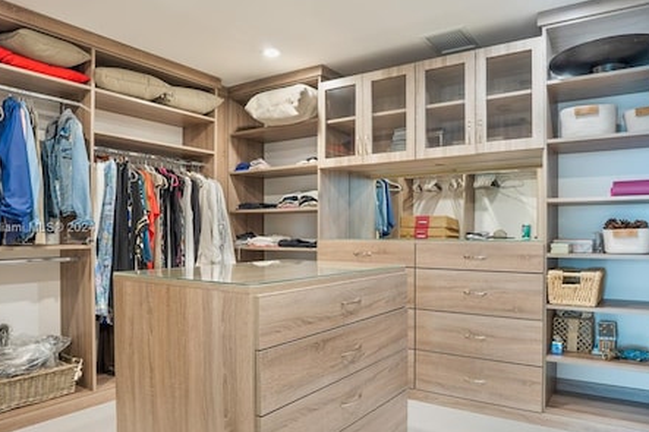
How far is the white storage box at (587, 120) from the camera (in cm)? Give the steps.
Opposite edges: (558, 123), (617, 118)
True span ≈ 33.9 cm
Apparent span = √((617 − 558)² + (123 − 118)²) = 59 px
Focal length ≈ 450 px
Distance = focal length × true span ÷ apparent span = 450 × 33.9 ÷ 59 = 258.6 cm
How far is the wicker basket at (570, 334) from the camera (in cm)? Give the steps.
Opposite edges: (551, 331), (594, 331)
True span ≈ 26.8 cm
Apparent span = 594 − 551 = 43 px
Distance = focal length × true span ÷ apparent span = 450 × 26.8 ÷ 43 = 280.5 cm
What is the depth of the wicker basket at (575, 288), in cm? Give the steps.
Opposite edges: (546, 288), (602, 288)
True span ≈ 32.9 cm
Apparent span = 602 − 546 = 56 px
Distance = focal length × true span ÷ apparent span = 450 × 32.9 ÷ 56 = 264.4 cm
